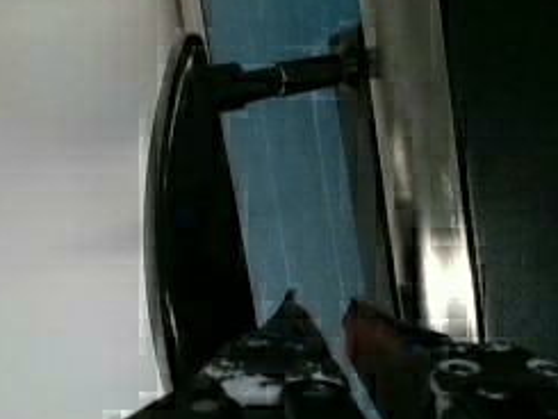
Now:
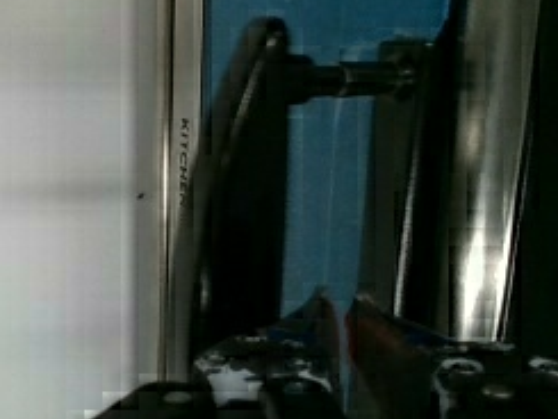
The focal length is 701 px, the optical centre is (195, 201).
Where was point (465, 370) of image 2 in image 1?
on the gripper
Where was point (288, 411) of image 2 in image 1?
on the gripper
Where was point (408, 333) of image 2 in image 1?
on the gripper
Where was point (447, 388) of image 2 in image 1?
on the gripper
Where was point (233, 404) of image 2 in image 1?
on the gripper
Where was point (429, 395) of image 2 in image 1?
on the gripper
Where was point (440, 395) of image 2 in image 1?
on the gripper
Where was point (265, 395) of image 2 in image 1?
on the gripper
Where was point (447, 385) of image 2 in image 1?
on the gripper
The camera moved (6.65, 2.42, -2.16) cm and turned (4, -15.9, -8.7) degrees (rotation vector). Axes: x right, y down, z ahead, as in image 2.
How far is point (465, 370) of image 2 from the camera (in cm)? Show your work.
Same point in image 1: it moves with the camera, so can't triangulate
Depth by eye ≈ 12.6 cm
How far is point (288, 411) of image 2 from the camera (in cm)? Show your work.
Same point in image 1: it moves with the camera, so can't triangulate
Depth by eye ≈ 10.2 cm
